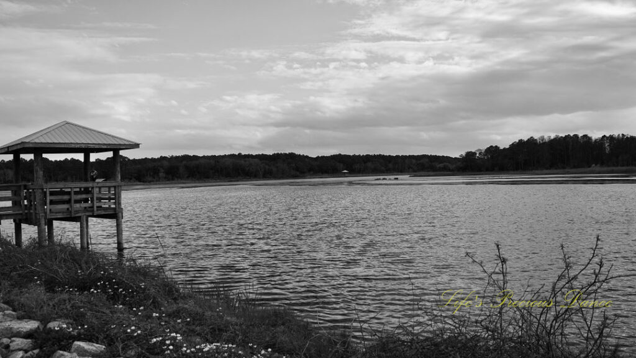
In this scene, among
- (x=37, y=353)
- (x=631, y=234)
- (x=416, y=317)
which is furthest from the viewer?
(x=631, y=234)

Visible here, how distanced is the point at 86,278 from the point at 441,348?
7.42 metres

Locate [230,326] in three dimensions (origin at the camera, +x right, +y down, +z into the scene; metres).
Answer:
(-1.47, 2.49, 8.02)

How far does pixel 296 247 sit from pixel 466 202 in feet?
98.6

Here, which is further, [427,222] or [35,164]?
[427,222]

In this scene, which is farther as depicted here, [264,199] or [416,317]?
[264,199]

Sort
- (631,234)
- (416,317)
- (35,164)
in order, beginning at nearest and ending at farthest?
1. (416,317)
2. (35,164)
3. (631,234)

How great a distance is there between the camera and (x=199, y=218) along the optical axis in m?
37.8

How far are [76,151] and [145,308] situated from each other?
14.4 metres

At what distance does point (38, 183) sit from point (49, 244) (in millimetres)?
4705

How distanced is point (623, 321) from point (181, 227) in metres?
26.1

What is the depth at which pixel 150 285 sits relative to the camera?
9984mm

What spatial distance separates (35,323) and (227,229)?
76.5ft

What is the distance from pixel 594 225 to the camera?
26.6m

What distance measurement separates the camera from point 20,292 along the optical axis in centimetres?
901

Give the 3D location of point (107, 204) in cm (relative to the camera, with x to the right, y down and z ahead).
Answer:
(-915, 112, 2067)

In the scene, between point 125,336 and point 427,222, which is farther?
point 427,222

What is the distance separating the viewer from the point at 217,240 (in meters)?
25.0

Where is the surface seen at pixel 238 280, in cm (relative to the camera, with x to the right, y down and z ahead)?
(-253, 325, 1521)

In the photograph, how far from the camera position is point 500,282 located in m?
14.0

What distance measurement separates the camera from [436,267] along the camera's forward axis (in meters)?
16.5

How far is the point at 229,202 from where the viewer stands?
192 ft

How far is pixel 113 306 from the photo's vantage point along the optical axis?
836 centimetres
